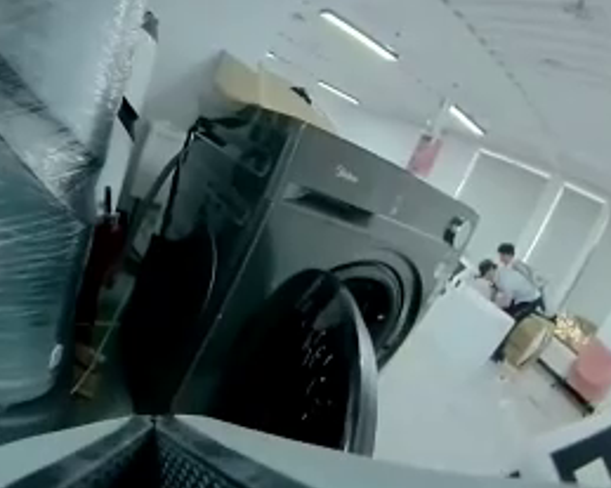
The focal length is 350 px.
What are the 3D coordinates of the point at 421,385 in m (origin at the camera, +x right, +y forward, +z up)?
(0.946, 2.872, -1.076)

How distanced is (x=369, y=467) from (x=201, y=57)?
1.950m

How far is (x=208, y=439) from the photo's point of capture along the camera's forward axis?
3.58 inches

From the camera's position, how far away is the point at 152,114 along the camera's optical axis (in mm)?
1634

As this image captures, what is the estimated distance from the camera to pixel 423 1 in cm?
320.5

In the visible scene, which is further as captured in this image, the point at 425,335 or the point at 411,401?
the point at 425,335

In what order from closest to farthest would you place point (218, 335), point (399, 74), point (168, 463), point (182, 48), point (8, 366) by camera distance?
point (168, 463), point (8, 366), point (218, 335), point (182, 48), point (399, 74)

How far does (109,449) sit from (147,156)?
1.473 m

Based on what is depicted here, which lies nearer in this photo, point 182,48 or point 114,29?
point 114,29

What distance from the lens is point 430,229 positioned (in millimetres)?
794

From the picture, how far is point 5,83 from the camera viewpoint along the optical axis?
273 mm

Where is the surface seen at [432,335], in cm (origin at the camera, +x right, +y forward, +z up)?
(135.5, 391.1, -93.3)

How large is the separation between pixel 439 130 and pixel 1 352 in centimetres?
102.5

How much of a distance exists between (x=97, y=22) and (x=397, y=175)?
54.0cm

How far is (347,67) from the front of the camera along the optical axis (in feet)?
18.582

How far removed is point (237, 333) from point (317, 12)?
460.0cm

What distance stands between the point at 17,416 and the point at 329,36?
5458 millimetres

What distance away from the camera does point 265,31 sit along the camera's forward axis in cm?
183.0

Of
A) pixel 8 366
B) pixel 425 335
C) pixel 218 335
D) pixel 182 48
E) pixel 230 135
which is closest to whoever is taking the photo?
pixel 8 366

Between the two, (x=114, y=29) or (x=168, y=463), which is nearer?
(x=168, y=463)

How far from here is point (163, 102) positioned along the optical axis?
1.649 m

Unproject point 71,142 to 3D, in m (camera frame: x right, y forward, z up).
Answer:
(-0.288, 0.378, 0.136)

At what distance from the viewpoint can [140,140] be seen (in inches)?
52.40
